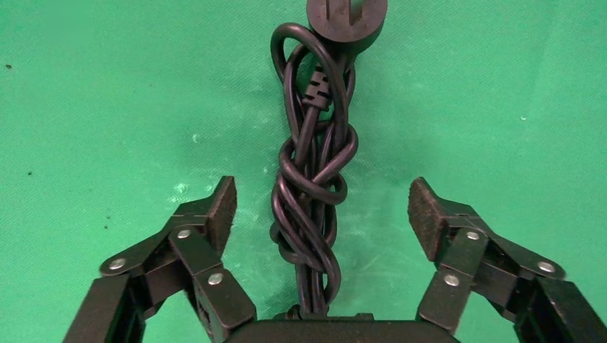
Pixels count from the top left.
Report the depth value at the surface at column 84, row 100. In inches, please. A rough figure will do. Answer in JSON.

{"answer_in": 7}

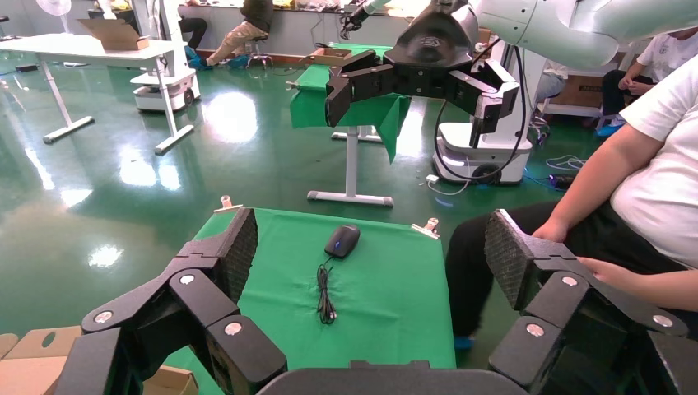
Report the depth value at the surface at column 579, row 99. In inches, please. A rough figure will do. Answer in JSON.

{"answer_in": 164}

